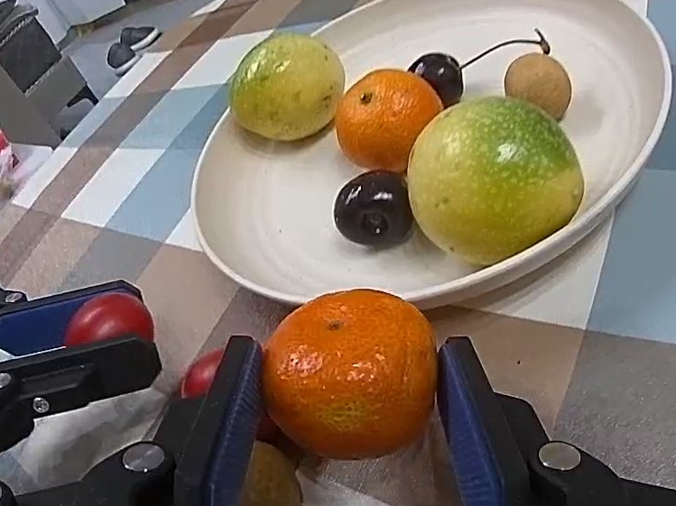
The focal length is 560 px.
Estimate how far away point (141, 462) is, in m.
0.075
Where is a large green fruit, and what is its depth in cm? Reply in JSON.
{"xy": [495, 178], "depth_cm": 13.9}
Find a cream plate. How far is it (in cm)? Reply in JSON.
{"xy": [264, 198], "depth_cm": 24.1}
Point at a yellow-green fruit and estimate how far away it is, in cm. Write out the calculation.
Location: (289, 80)
Edges: (265, 137), (308, 36)
Size in the image = sqrt((308 - 265)**2 + (137 - 36)**2) = 110 px
True size ~ 4.9 cm
Depth = focal length * true size / size in the image = 560 * 4.9 / 110 = 24.9 cm
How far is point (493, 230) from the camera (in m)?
0.143
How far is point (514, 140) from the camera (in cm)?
13.8
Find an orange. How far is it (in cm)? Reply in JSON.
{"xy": [349, 365], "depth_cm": 10.8}
